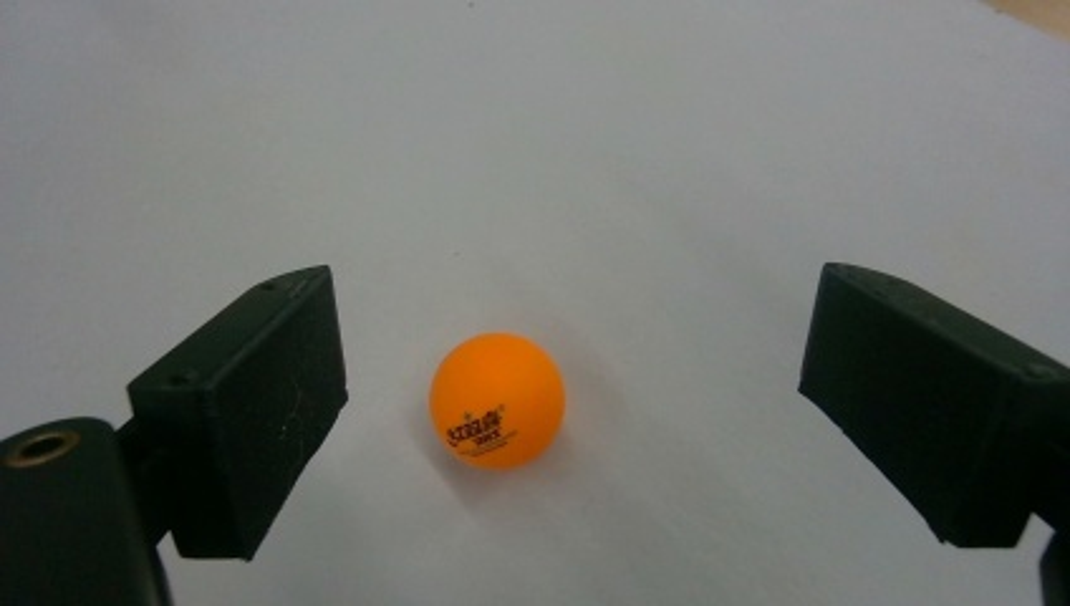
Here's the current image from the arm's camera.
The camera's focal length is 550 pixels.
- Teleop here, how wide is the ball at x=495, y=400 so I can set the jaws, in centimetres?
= 3.8
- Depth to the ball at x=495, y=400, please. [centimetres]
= 14.5
